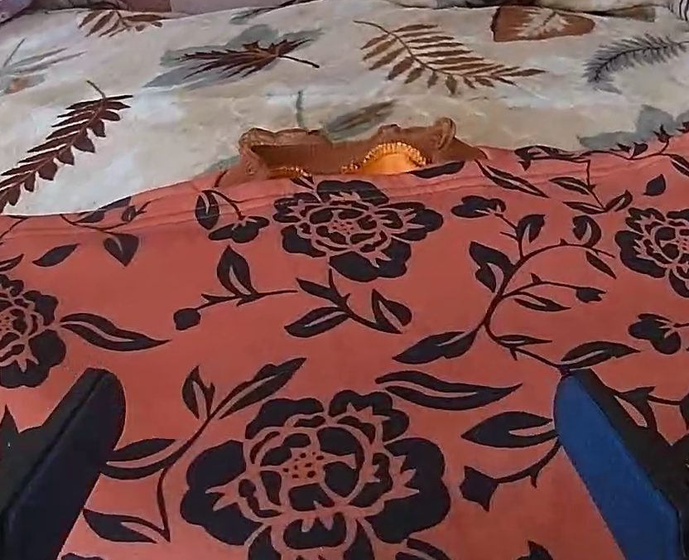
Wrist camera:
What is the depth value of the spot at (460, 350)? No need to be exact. About 18 cm
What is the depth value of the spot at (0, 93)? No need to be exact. About 39 cm
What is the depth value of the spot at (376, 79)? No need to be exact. About 38 cm
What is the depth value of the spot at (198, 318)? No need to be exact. About 19 cm
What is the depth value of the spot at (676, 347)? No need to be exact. About 16 cm
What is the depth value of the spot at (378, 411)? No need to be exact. About 16 cm
